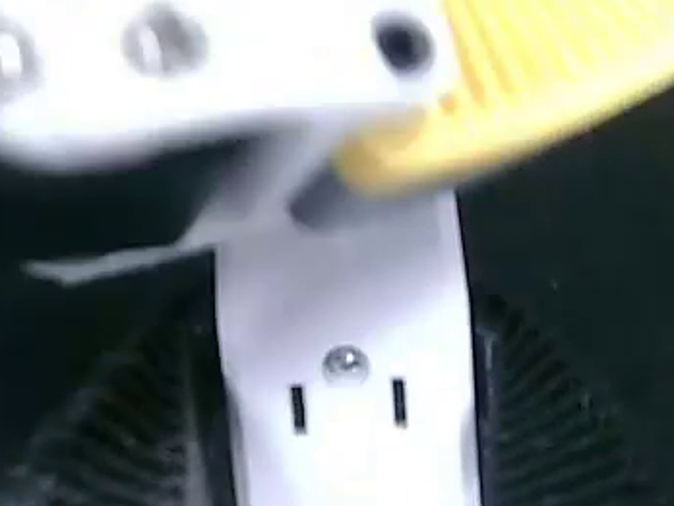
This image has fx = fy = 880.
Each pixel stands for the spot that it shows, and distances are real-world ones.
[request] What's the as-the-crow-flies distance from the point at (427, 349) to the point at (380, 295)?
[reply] 9 millimetres
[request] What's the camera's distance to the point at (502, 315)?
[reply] 118 millimetres
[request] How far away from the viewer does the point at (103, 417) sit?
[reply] 99 millimetres
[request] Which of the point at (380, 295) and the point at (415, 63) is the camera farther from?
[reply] the point at (380, 295)
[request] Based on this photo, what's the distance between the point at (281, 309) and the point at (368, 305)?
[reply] 11 millimetres
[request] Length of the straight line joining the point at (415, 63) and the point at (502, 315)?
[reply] 55 millimetres
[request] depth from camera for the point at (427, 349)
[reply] 111 millimetres
